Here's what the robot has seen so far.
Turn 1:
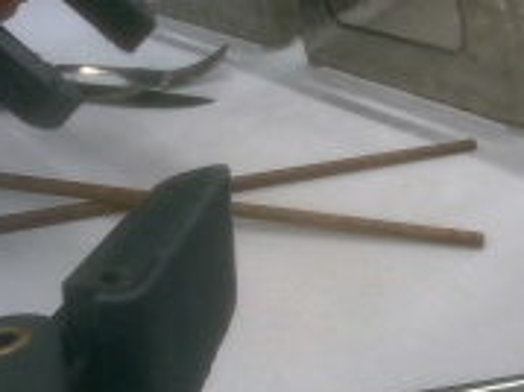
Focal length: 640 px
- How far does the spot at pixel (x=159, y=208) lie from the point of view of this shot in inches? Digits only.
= 3.4
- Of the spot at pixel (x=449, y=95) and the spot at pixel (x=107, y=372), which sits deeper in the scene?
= spot at pixel (x=449, y=95)
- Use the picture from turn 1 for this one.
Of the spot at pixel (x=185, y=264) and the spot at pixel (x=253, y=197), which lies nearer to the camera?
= spot at pixel (x=185, y=264)
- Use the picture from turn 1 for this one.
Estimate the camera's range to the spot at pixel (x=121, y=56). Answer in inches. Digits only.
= 16.9
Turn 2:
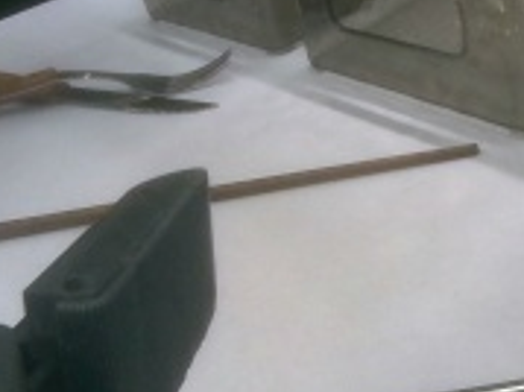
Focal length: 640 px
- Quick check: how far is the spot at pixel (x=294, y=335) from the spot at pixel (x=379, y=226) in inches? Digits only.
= 2.2
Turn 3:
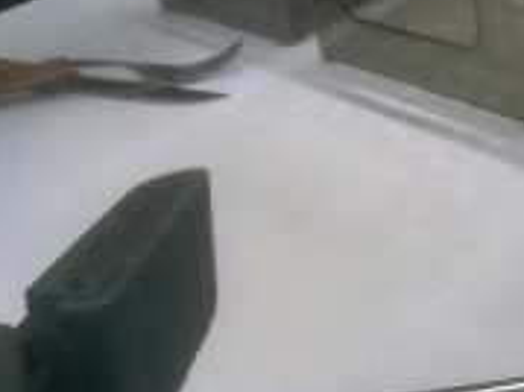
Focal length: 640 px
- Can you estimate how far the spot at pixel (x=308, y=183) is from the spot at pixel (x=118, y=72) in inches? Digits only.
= 7.2
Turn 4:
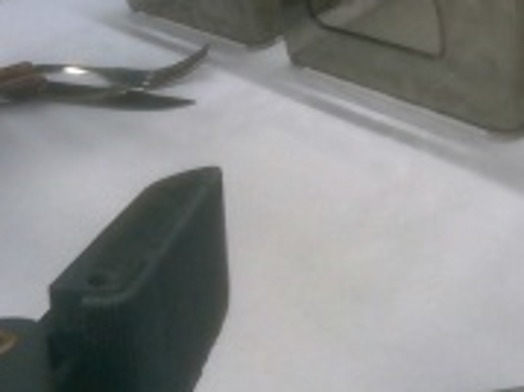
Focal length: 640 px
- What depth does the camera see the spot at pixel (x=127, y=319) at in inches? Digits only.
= 2.7
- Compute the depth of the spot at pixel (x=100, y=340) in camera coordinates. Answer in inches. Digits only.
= 2.7
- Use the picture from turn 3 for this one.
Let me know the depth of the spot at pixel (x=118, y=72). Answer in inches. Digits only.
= 15.9
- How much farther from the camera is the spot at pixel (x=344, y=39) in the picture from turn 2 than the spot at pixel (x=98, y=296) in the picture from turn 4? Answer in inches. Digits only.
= 10.0
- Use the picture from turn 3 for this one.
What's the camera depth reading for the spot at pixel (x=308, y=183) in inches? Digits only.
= 10.7
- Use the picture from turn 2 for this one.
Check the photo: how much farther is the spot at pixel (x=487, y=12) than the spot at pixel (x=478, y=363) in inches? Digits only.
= 2.1
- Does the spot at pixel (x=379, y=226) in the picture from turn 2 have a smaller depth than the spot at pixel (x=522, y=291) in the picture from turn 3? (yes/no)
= No
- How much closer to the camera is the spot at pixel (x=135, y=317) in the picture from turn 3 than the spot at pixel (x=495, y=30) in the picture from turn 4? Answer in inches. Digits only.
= 6.2
